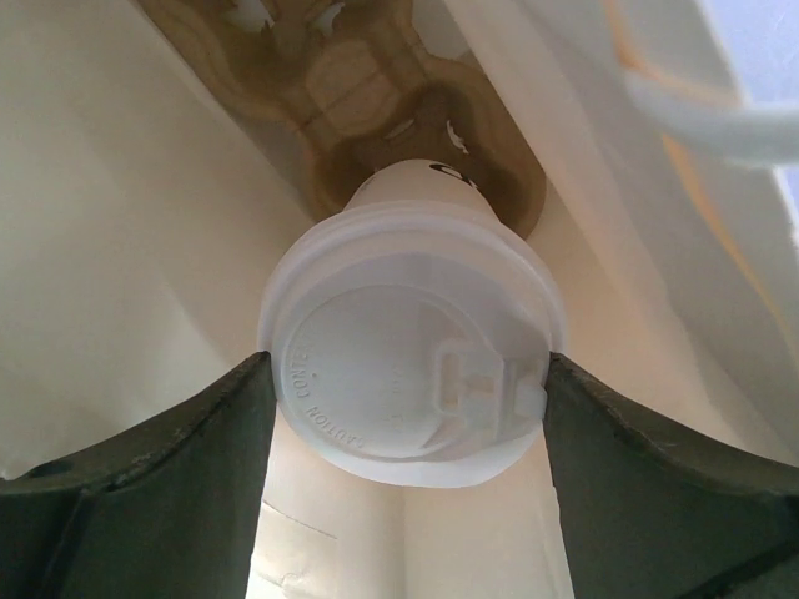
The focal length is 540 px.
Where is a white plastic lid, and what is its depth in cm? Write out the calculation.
Location: (411, 323)
Endpoints: (313, 227), (516, 459)
Size in pixels = √((516 − 313)² + (459 − 227)²) = 308 px
Real size ≈ 8.5 cm
Distance from the camera = focal length × real size / size in pixels = 540 × 8.5 / 308 = 14.9 cm
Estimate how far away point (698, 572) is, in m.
0.067
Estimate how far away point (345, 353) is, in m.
0.144
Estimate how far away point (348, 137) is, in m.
0.233
